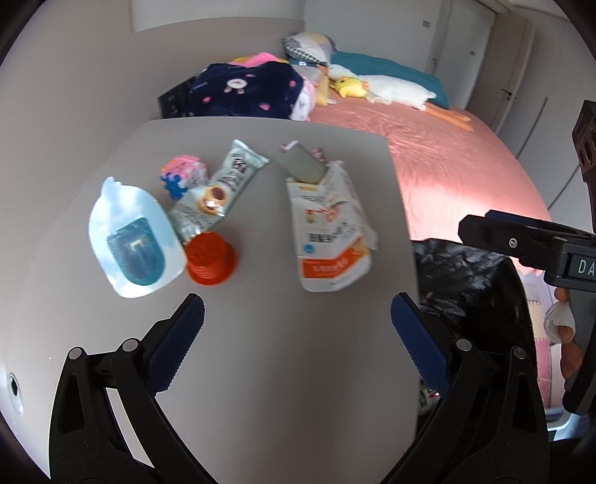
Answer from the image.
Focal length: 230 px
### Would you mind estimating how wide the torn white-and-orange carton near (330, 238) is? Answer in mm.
66 millimetres

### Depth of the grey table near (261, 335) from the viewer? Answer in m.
0.165 metres

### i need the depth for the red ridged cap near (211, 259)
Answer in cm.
16.5 centimetres

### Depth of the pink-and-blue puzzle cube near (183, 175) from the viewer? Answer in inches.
8.3 inches

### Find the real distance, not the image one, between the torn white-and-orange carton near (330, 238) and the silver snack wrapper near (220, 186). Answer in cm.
12.3 centimetres

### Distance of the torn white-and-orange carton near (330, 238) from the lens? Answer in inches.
8.2 inches

